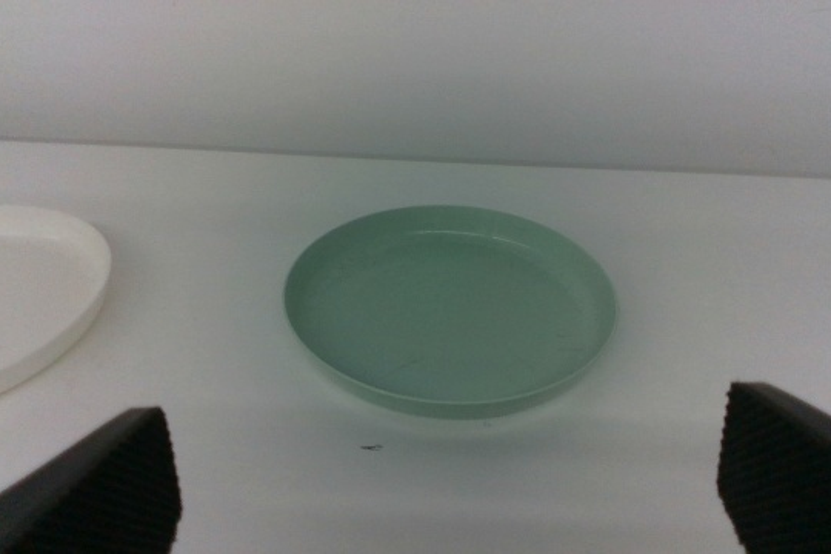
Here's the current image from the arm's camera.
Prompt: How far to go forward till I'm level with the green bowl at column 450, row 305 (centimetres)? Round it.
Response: About 28 centimetres, forward only.

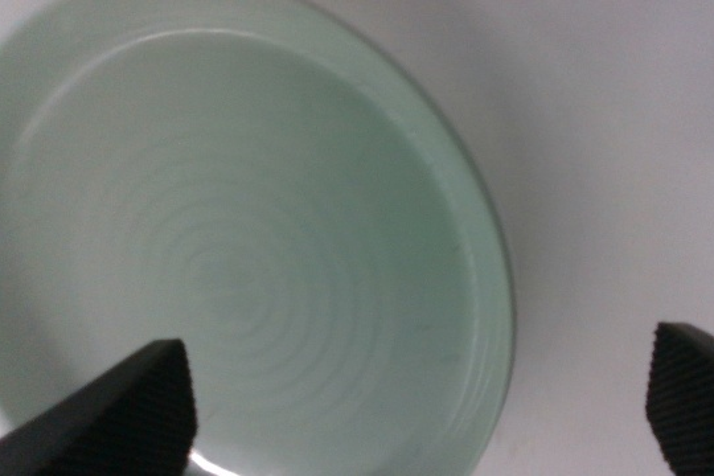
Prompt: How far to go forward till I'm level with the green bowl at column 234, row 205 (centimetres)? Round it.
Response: About 8 centimetres, forward only.

